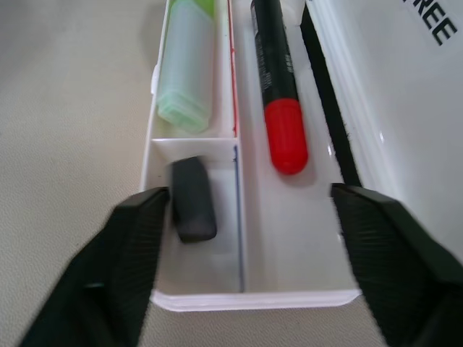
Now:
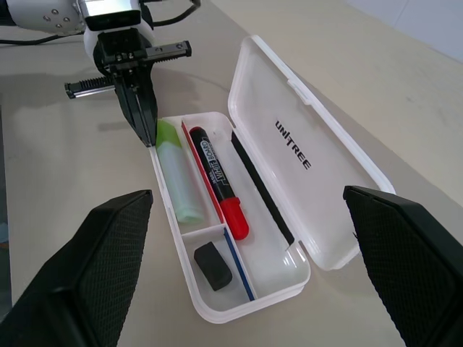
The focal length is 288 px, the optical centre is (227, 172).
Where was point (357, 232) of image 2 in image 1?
on the gripper
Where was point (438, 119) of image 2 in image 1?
out of view
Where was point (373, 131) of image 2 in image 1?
out of view
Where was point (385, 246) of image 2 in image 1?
on the gripper
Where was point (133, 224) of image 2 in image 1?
on the gripper
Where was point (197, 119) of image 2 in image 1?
out of view
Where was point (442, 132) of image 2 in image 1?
out of view
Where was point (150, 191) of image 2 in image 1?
on the gripper
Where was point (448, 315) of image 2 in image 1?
on the gripper
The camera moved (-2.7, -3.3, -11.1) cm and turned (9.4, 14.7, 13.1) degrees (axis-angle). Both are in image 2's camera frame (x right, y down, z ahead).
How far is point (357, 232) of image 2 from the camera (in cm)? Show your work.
Same point in image 1: it moves with the camera, so can't triangulate
Depth ≈ 9.4 cm
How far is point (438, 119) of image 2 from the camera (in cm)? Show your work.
Same point in image 1: out of view, so can't triangulate
Depth ≈ 42.4 cm
